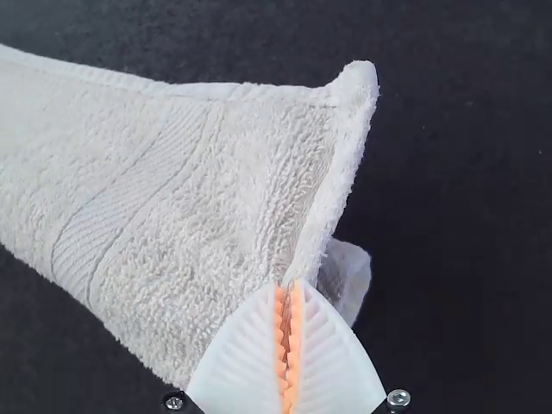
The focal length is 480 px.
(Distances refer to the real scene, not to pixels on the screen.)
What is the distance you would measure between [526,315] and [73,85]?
28.1 cm

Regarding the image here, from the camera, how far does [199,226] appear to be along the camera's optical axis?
20.5 centimetres

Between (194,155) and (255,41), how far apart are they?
68 mm

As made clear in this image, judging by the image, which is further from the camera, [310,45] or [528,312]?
[310,45]

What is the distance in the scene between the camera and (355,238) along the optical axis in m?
0.201

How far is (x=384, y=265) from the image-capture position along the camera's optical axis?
0.643ft

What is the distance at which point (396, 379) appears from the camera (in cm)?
18.6

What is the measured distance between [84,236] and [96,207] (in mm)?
17

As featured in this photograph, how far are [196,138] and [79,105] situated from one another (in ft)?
0.302

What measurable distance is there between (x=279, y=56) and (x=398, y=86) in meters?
0.061

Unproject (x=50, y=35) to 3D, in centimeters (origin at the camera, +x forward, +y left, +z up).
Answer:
(28.4, 17.0, 13.3)

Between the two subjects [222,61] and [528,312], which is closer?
[528,312]

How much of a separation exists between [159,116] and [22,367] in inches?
7.23

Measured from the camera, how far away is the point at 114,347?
0.228 metres

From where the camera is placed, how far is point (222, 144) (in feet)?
0.705

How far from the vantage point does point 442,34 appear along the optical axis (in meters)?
0.204

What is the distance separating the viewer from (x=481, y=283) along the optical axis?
0.599 feet

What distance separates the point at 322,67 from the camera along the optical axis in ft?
0.714

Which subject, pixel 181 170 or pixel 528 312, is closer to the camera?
pixel 528 312

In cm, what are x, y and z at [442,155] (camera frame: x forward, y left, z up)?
(19.6, -6.9, 2.7)

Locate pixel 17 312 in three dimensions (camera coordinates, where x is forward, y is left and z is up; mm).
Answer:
(255, 171, -62)
